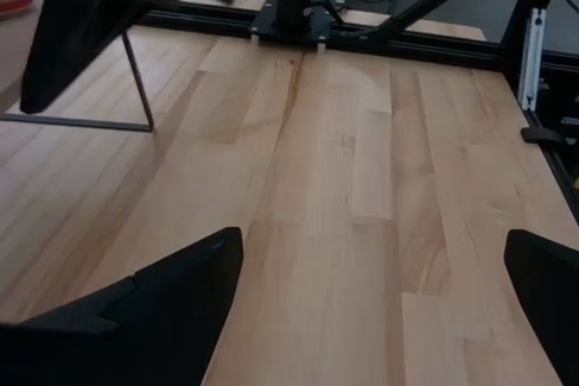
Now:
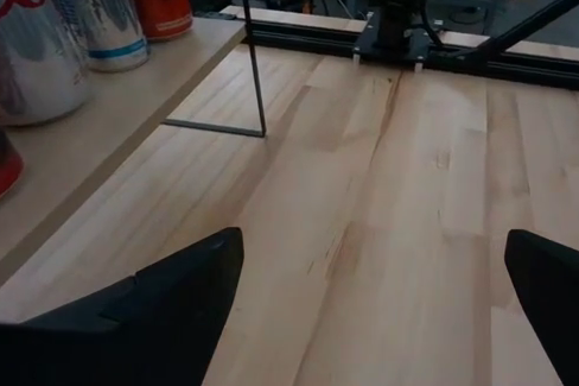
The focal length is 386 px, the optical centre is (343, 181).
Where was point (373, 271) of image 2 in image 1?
[281, 270]
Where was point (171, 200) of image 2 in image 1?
[37, 213]
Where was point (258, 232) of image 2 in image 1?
[150, 238]
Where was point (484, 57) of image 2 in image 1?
[386, 36]
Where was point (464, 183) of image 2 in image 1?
[371, 167]
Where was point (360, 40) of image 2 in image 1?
[258, 20]
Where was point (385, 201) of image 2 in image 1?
[291, 192]
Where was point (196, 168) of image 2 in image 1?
[69, 172]
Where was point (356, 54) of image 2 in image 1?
[254, 34]
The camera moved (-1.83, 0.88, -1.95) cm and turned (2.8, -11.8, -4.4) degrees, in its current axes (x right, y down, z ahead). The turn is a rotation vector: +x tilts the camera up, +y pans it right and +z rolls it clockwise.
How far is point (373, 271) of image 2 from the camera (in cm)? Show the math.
In image 1: (281, 270)
Lens distortion: small
With the camera's turn undone = (281, 270) rotated by (-2.8, 11.8, 4.4) degrees = (353, 287)
Disparity in x = 353 - 373 = -20 px
Pixels from centre = 353 - 343 = 10 px
Depth = (focal length * move right - pixels from centre * move ahead) / disparity = (386 * (-1.83) - 10 * (-1.95)) / (-20) = (-706.38 - (-19.5)) / (-20) = -686.88 / (-20) = 34.3 cm
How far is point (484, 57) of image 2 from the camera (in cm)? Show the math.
In image 1: (386, 36)
Lens distortion: small
With the camera's turn undone = (386, 36) rotated by (-2.8, 11.8, 4.4) degrees = (479, 58)
Disparity in x = 479 - 484 = -5 px, too small to triangulate
Depth: about 63.0 cm
